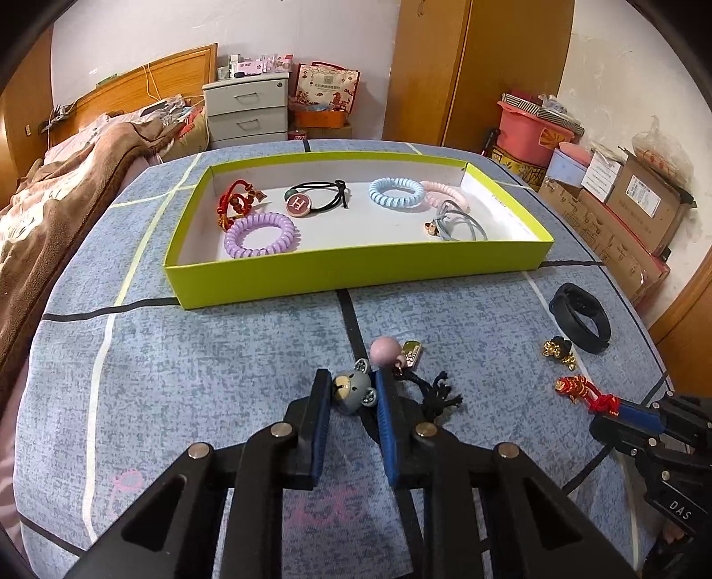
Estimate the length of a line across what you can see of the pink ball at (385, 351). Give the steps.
True size ≈ 1.5 cm
Edge pixels: (370, 351), (401, 351)
Size in the image = 401 − 370 = 31 px
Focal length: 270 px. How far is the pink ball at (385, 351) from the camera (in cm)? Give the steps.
Depth = focal length × true size ÷ size in the image = 270 × 1.5 ÷ 31 = 13.1 cm
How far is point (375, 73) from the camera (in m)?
1.219
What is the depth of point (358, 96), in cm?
133.9
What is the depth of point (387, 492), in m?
0.093
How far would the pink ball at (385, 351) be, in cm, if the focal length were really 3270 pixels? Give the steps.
Depth = focal length × true size ÷ size in the image = 3270 × 1.5 ÷ 31 = 158.2 cm
